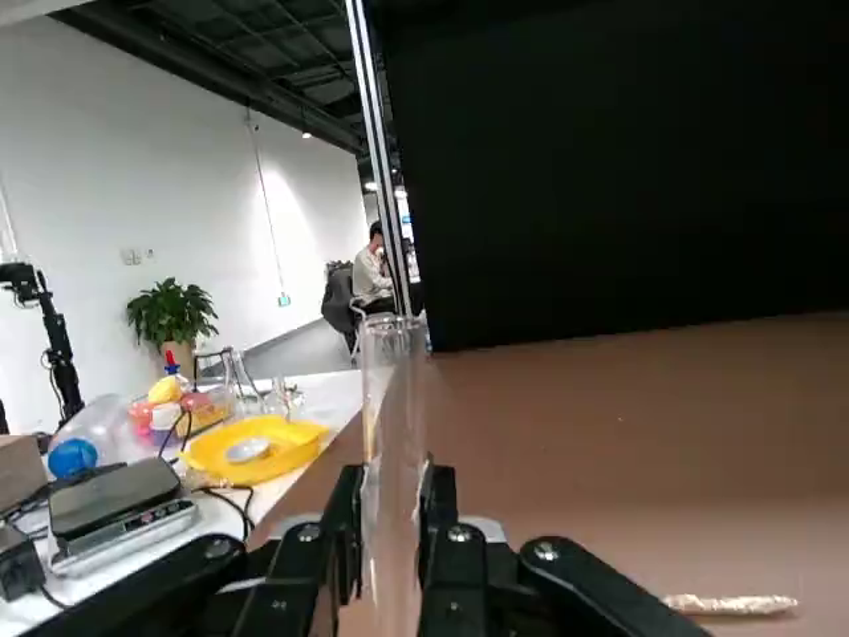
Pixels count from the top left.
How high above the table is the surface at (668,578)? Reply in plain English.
It's 0.0 inches up.

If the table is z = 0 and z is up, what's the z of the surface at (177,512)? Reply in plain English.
It's 0.7 inches up.

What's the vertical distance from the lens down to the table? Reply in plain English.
It's 10.8 inches up.

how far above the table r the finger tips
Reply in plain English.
I'd estimate 8.0 inches.

